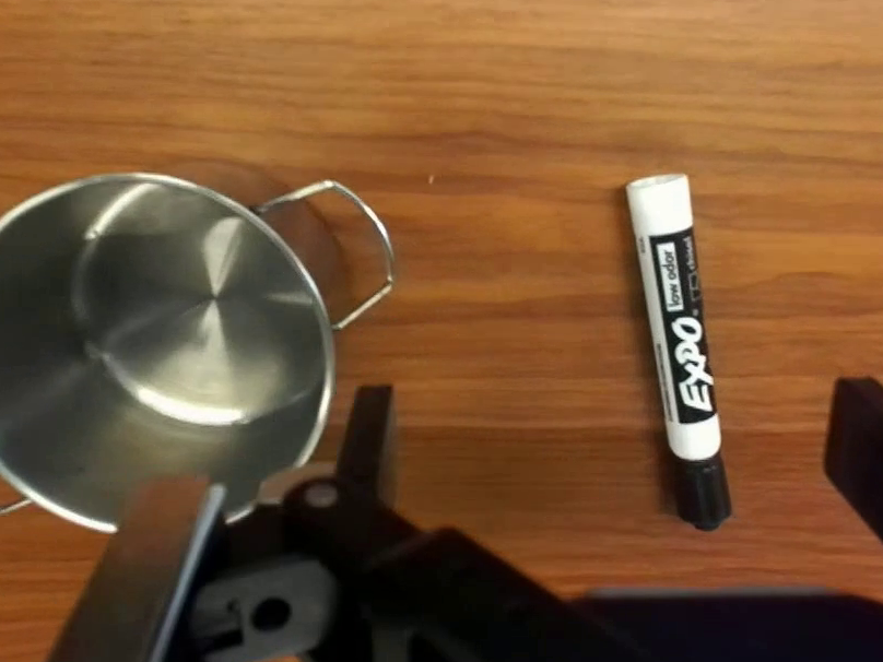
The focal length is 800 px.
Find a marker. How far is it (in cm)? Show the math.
Pixel: (680, 349)
Endpoints: (653, 356), (708, 349)
Apparent size = √((708 − 653)² + (356 − 349)²) = 55 px
Physical size ≈ 1.8 cm
Depth = focal length × physical size ÷ apparent size = 800 × 1.8 ÷ 55 = 26.2 cm
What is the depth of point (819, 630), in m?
0.086
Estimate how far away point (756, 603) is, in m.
0.090
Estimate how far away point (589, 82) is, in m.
0.254
